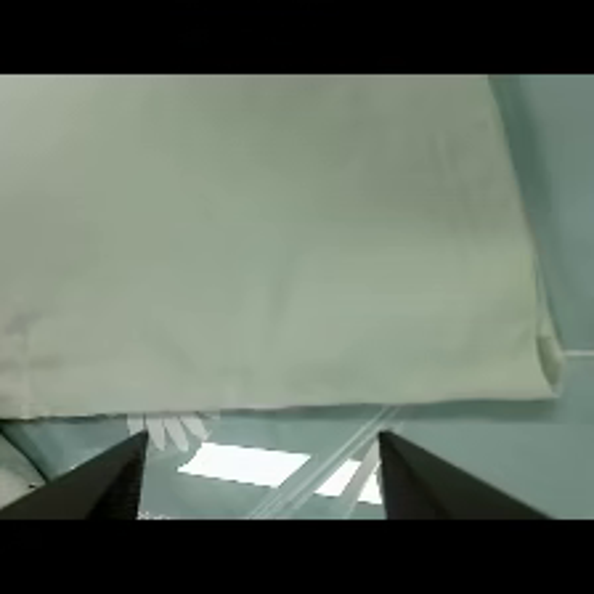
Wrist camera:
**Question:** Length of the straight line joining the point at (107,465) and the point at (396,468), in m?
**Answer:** Approximately 0.082 m.

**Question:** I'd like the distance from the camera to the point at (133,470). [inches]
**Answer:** I'd estimate 7.0 in.

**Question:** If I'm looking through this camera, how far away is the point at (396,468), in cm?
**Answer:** Its depth is about 17.7 cm.

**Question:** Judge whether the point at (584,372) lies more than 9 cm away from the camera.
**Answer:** yes

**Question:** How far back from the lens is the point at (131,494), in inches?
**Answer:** The point at (131,494) sits about 6.9 in away.

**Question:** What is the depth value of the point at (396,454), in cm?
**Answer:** Approximately 17.6 cm.

